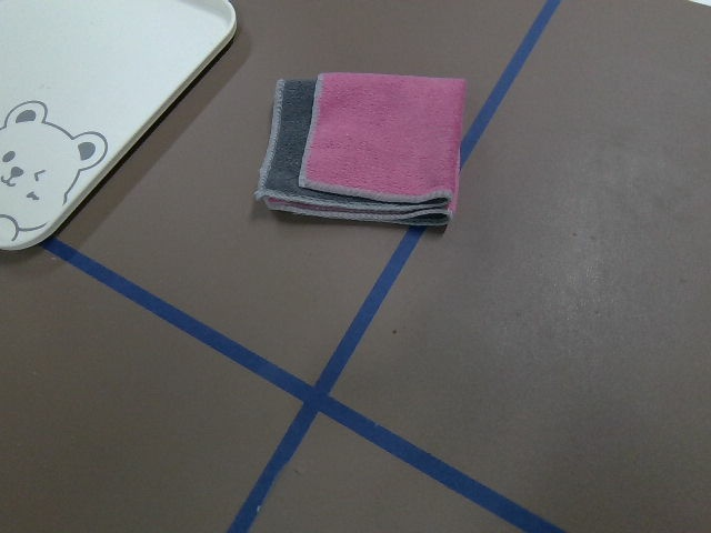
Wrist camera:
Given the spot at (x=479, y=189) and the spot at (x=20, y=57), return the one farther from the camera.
the spot at (x=20, y=57)
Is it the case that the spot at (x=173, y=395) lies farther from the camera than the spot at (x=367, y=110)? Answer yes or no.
no
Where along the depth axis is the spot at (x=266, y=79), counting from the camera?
40.1 centimeters
